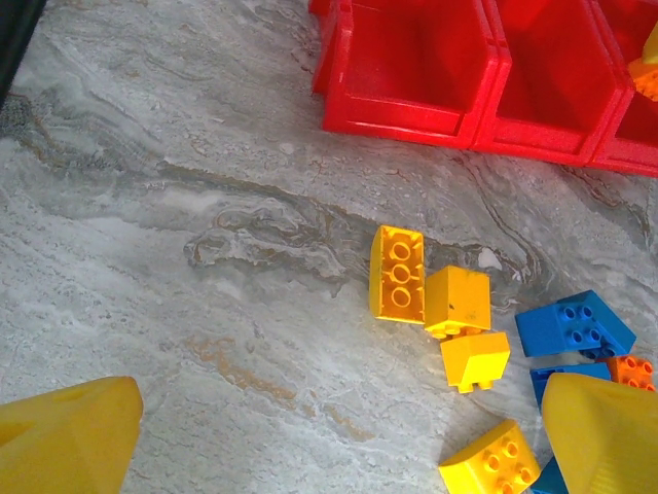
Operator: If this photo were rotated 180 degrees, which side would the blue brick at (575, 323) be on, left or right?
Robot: left
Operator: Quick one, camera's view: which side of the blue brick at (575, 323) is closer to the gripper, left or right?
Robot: left
